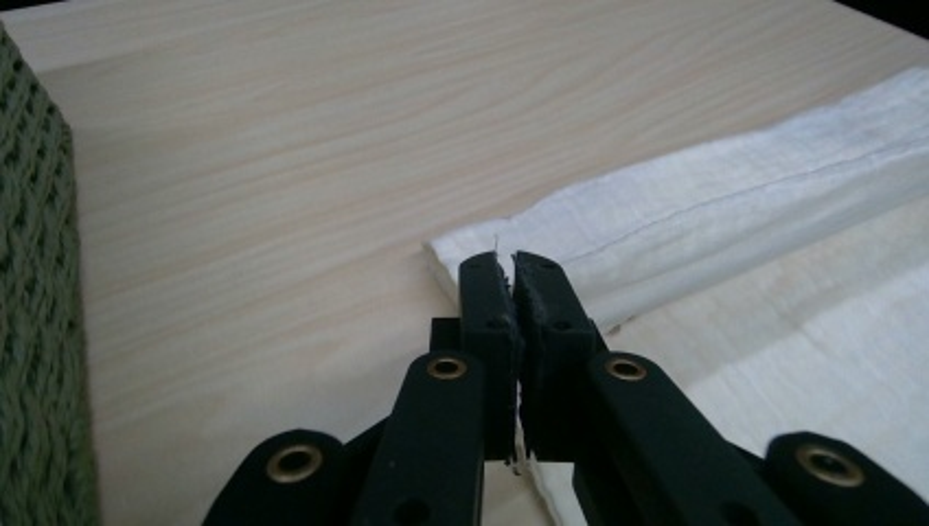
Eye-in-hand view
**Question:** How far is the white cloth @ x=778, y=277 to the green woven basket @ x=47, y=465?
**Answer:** Close to 24.6 centimetres.

